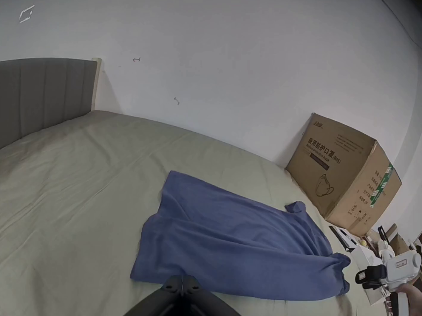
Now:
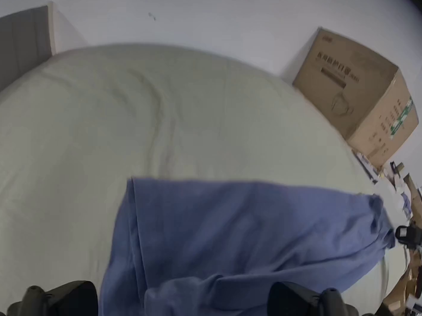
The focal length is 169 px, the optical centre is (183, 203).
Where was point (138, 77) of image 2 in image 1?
[159, 163]
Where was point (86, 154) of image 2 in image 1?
[122, 217]
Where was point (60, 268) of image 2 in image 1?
[98, 278]
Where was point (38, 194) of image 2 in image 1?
[88, 232]
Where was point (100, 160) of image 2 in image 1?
[131, 223]
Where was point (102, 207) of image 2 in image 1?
[130, 251]
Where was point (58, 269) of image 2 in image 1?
[97, 278]
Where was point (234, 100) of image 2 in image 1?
[225, 191]
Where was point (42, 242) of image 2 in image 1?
[88, 261]
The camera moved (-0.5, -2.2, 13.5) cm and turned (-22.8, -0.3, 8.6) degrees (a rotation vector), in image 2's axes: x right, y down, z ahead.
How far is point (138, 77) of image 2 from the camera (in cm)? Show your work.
Match in image 1: (159, 163)
Lens distortion: too large to triangulate
Depth ~ 31.8 cm
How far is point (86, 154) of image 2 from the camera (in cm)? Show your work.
Match in image 1: (122, 217)
Lens distortion: too large to triangulate
Depth ~ 18.6 cm
